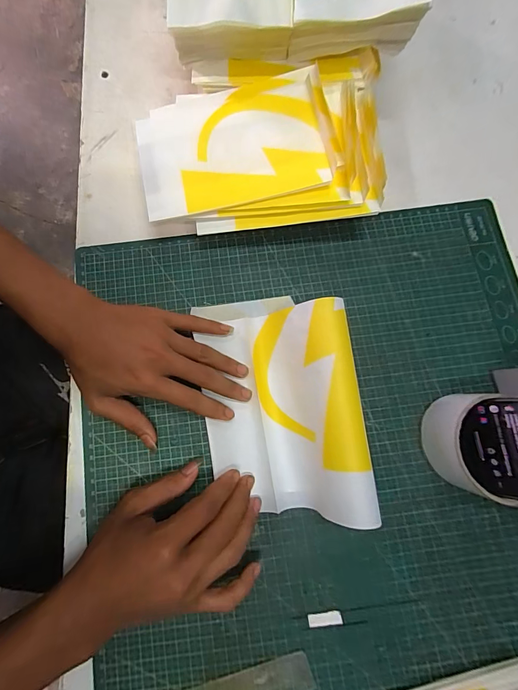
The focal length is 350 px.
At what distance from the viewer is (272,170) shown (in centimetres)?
32.6

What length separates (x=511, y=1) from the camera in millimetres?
478

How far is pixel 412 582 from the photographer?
358 millimetres

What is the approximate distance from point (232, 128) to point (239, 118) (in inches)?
0.49

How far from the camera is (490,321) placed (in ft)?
1.322

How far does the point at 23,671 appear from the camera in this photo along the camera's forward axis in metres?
0.245

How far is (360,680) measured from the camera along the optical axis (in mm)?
338

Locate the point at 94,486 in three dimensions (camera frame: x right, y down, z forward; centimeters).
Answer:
(-15.2, 12.5, 31.4)

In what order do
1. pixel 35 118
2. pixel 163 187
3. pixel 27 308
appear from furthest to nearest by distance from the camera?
pixel 35 118 → pixel 163 187 → pixel 27 308

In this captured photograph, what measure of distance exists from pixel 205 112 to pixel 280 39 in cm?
9.9

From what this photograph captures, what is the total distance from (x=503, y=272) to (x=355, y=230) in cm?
15.8

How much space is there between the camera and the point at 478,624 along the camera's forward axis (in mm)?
363

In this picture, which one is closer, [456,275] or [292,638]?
[292,638]

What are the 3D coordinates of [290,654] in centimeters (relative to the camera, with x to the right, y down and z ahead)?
(1.8, 24.9, 33.1)

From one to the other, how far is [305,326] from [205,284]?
0.110 metres

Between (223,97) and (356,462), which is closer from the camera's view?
(356,462)

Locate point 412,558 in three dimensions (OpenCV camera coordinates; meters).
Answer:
(0.124, 0.179, 0.361)

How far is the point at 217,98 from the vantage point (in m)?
0.338

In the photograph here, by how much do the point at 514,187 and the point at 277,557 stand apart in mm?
458

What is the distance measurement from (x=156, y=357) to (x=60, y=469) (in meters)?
0.242

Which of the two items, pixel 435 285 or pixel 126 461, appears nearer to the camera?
pixel 126 461

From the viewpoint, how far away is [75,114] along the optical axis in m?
1.016

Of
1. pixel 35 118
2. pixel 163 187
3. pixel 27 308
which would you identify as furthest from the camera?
pixel 35 118
